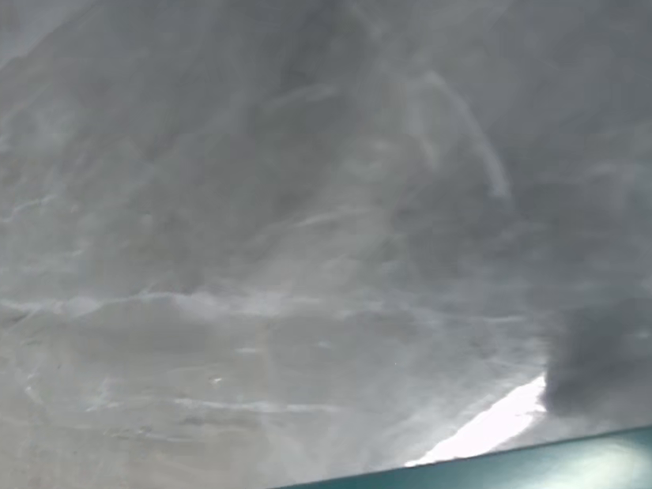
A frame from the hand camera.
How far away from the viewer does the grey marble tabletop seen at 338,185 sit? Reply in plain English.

Roughly 11.9 centimeters.

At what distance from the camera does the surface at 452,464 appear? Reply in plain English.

Approximately 12.9 centimeters.

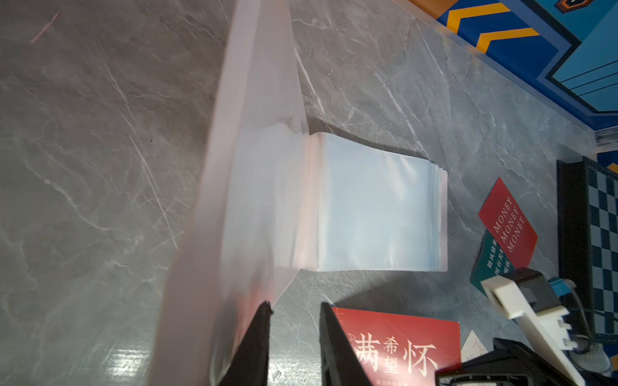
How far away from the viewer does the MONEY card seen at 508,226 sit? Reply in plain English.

Roughly 42.4 centimeters.

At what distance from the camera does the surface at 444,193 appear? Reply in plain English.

Approximately 37.1 centimeters.

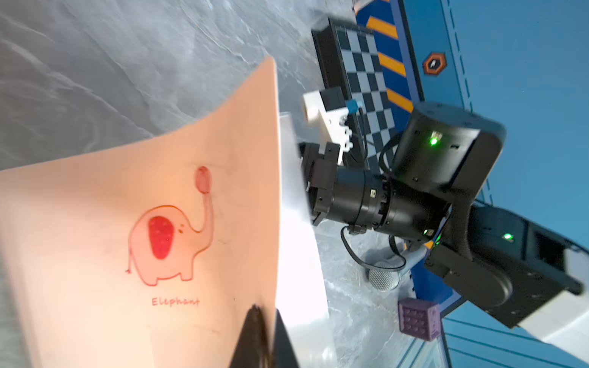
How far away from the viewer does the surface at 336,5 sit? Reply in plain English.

Roughly 52.2 centimeters.

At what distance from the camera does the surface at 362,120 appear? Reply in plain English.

Approximately 45.2 centimeters.

